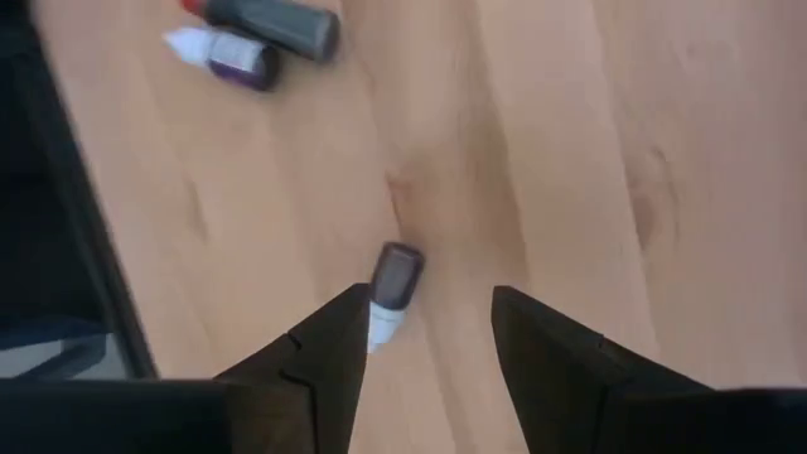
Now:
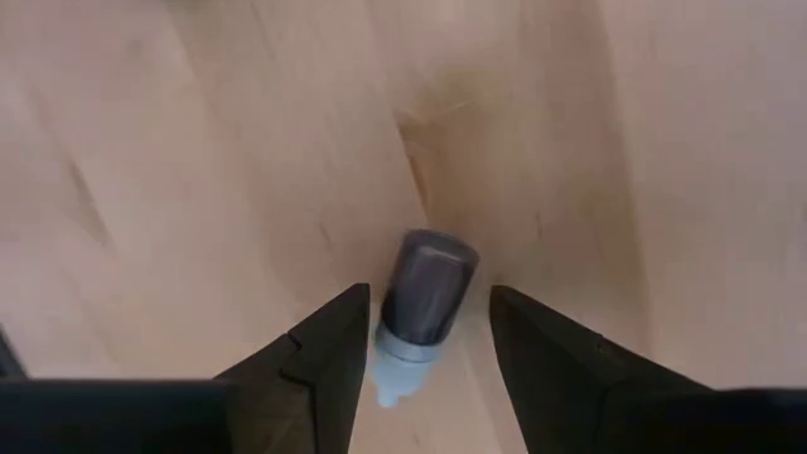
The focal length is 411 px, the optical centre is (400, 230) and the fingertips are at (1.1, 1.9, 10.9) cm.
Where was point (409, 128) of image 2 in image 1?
[393, 183]
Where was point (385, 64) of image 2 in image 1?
[382, 143]
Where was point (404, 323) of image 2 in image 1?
[380, 294]
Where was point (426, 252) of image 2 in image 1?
[395, 254]
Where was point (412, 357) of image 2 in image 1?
[386, 317]
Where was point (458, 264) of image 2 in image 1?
[411, 260]
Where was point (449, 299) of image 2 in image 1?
[406, 280]
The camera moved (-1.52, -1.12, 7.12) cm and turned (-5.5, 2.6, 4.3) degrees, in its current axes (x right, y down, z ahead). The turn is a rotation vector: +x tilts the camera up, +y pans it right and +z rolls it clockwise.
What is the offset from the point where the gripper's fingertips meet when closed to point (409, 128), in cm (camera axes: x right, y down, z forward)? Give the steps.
Match in image 1: (393, 183)
Lens distortion: small
With the camera's turn undone = (393, 183) rotated by (5.5, -2.6, -4.3) degrees = (369, 144)
Shift in x = 369 − 409 = -40 px
Pixels from centre = 369 − 400 = -31 px
Depth = (focal length × move right − pixels from centre × move ahead) ÷ shift = (411 × (-1.52) − (-31) × 7.12) ÷ (-40) = (-624.72 − (-220.72)) ÷ (-40) = -404 ÷ (-40) = 10.1 cm
Right of the camera = (x − centre x) × depth ÷ focal length = (409 − 400) × 10.1 ÷ 411 = 0.2 cm
Down from the camera = (y − centre y) × depth ÷ focal length = (128 − 230) × 10.1 ÷ 411 = -2.5 cm
From the fingertips = (right, down, depth) − fingertips = (0.2, -2.5, 10.1) − (1.1, 1.9, 10.9) = (-0.9, -4.4, -0.8) cm
Would closing now pinch that exact spot? no
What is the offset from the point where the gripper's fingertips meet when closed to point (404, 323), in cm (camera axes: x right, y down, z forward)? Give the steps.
Match in image 1: (380, 294)
Lens distortion: small
With the camera's turn undone = (380, 294) rotated by (5.5, -2.6, -4.3) degrees = (365, 256)
Shift in y = 256 − 323 = -67 px
Pixels from centre = 256 − 230 = 26 px
Depth = (focal length × move down − pixels from centre × move ahead) ÷ shift = (411 × (-1.12) − 26 × 7.12) ÷ (-67) = (-460.32 − 185.12) ÷ (-67) = -645.44 ÷ (-67) = 9.6 cm
Right of the camera = (x − centre x) × depth ÷ focal length = (404 − 400) × 9.6 ÷ 411 = 0.1 cm
Down from the camera = (y − centre y) × depth ÷ focal length = (323 − 230) × 9.6 ÷ 411 = 2.2 cm
From the fingertips = (right, down, depth) − fingertips = (0.1, 2.2, 9.6) − (1.1, 1.9, 10.9) = (-1.0, 0.3, -1.3) cm
Would closing now pinch that exact spot? yes
